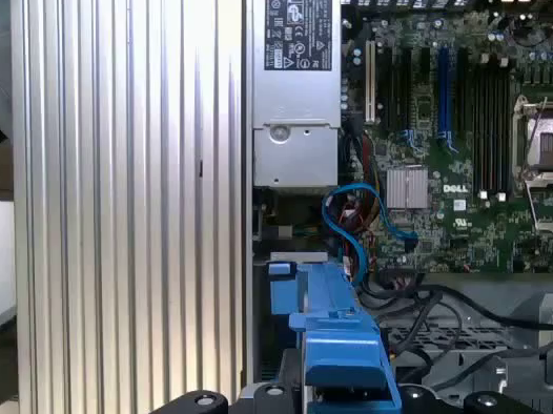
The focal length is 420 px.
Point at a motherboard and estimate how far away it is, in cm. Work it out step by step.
Position in the image: (486, 110)
Edge pixels: (486, 12), (486, 270)
Span in the image = 270 - 12 = 258 px
Actual span ~ 27.7 cm
Depth = focal length * actual span / span in the image = 420 * 27.7 / 258 = 45.1 cm
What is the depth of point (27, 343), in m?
0.464
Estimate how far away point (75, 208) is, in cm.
45.8
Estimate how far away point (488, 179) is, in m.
0.445
